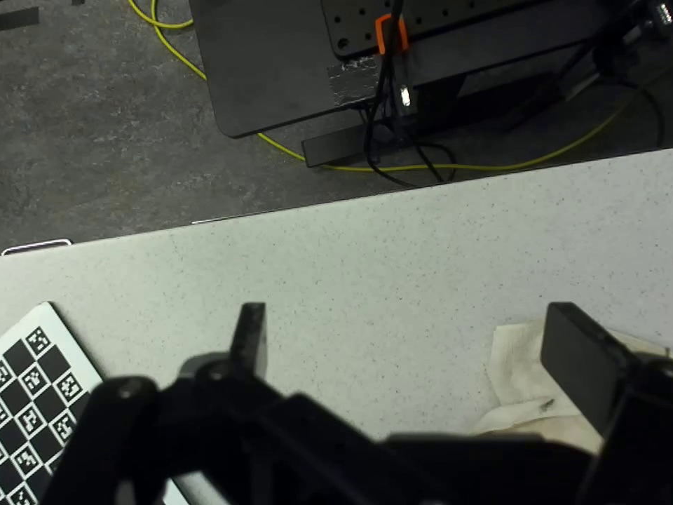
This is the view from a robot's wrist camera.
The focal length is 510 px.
the spot at pixel x=485, y=128–the counter seen at x=343, y=273 distance (m):
0.98
the spot at pixel x=310, y=412 distance from lens (m):
0.09
dist the spot at pixel x=310, y=412 to the spot at pixel x=85, y=28 (m):
1.71
the spot at pixel x=485, y=128 distance to camera (m):
1.34
